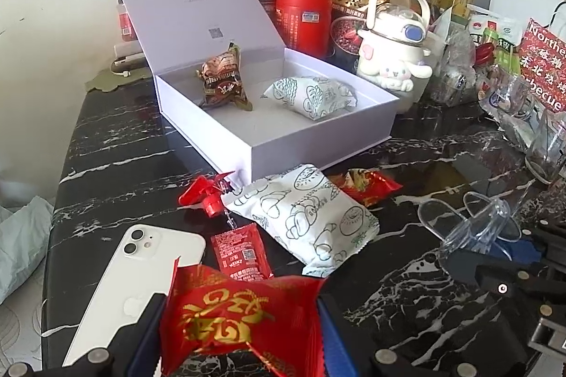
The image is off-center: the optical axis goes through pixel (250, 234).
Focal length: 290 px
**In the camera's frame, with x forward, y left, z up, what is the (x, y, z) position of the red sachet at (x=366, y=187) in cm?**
(24.7, -11.2, 3.0)

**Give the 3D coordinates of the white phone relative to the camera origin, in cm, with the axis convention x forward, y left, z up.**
(20.5, 7.7, -3.8)

